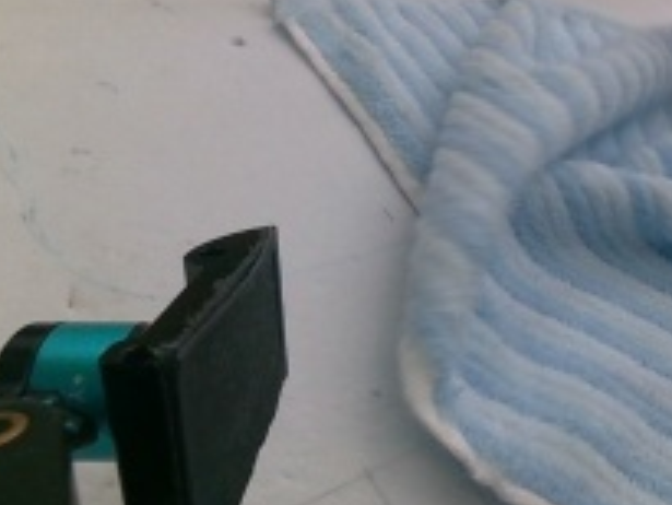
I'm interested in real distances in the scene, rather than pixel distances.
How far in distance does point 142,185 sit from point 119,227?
1.8 cm

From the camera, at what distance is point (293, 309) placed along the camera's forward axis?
0.585ft

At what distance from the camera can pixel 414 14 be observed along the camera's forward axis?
1.066 ft

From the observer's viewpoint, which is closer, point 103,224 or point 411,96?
point 103,224

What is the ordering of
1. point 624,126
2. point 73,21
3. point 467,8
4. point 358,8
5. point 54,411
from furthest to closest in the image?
1. point 467,8
2. point 358,8
3. point 624,126
4. point 73,21
5. point 54,411

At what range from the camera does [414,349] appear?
172 millimetres

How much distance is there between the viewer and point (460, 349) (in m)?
0.175

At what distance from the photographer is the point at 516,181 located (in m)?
0.218

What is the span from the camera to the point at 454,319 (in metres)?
0.179

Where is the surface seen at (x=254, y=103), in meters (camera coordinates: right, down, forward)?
(-0.026, -0.050, 0.242)

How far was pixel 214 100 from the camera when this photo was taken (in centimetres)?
23.9

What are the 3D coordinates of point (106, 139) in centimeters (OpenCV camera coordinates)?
(-6.4, -3.2, 21.1)

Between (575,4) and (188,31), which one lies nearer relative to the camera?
(188,31)

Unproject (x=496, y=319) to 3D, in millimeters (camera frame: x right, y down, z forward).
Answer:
(44, 18, 188)

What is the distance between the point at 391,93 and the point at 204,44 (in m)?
0.070

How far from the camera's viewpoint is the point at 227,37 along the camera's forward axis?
10.70 inches

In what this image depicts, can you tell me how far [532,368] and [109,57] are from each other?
16.9 cm

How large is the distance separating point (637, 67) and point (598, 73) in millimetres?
27

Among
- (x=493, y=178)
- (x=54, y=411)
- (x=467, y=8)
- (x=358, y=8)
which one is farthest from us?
(x=467, y=8)

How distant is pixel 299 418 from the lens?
155mm

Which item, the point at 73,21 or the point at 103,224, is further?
the point at 73,21

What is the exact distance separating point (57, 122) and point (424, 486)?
0.473 feet

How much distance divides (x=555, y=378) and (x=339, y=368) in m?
0.057
